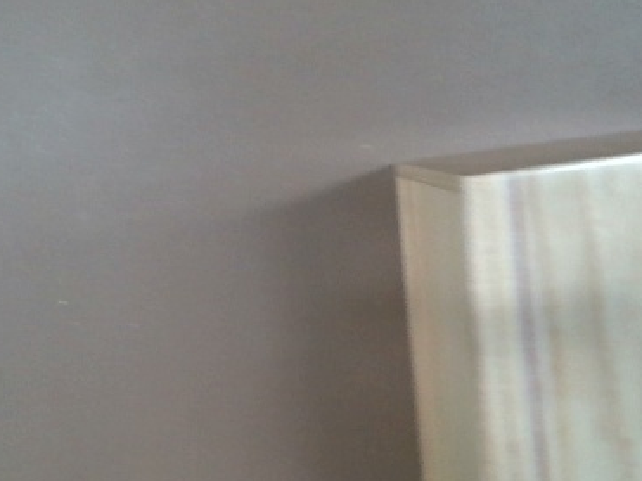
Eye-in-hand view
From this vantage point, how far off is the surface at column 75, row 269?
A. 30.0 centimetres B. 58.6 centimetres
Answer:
B.
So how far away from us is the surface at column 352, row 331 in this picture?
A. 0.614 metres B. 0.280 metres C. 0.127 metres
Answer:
A.
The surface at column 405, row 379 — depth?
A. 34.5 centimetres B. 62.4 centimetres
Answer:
B.
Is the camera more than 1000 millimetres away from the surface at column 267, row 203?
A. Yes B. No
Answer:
B.
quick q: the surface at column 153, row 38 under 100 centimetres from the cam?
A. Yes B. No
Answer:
A.
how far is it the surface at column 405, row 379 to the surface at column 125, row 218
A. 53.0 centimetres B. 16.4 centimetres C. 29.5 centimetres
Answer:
C.
